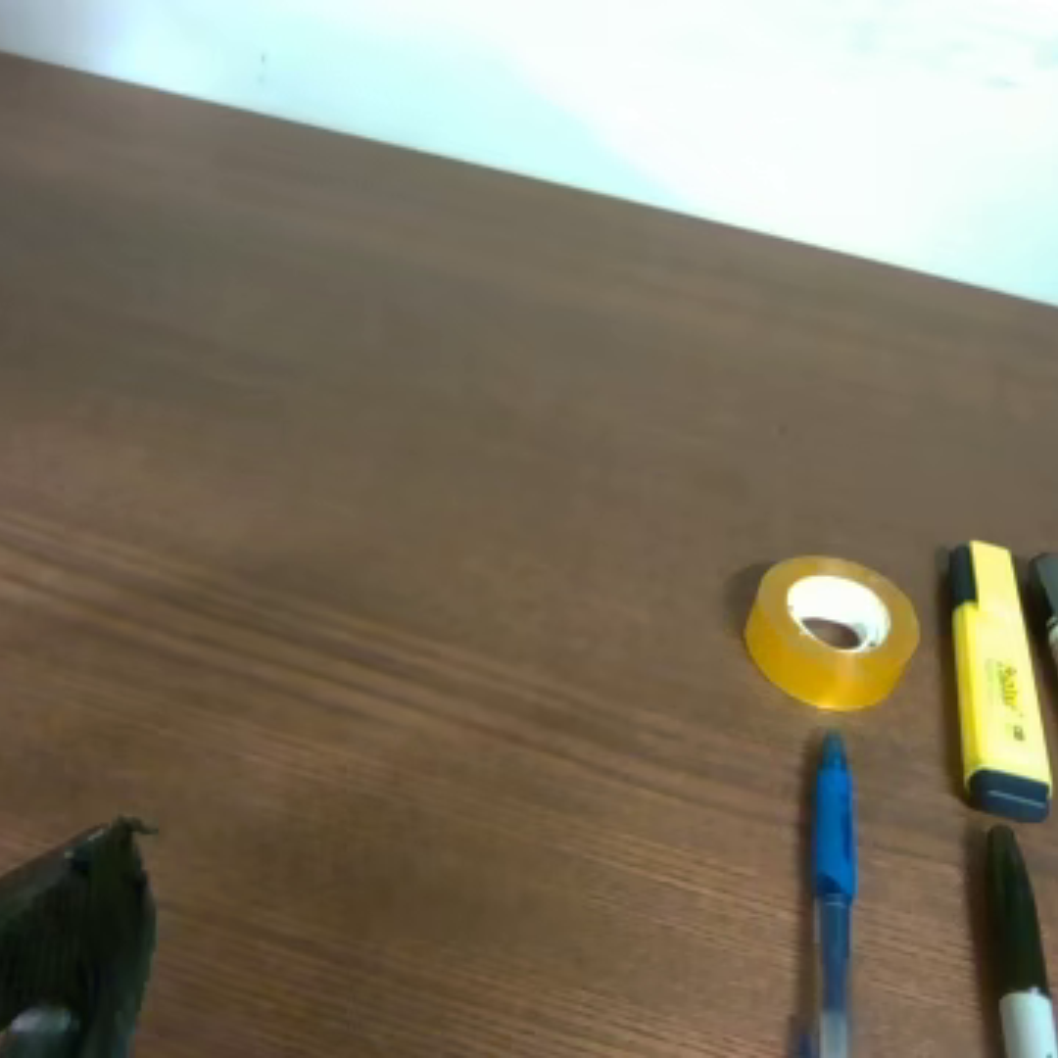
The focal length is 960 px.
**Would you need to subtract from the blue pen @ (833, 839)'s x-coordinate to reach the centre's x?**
yes

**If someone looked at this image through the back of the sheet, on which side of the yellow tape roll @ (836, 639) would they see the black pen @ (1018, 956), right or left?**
left

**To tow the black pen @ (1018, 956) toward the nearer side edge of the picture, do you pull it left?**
no

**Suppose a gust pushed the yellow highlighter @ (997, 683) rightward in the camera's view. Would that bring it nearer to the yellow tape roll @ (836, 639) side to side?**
no

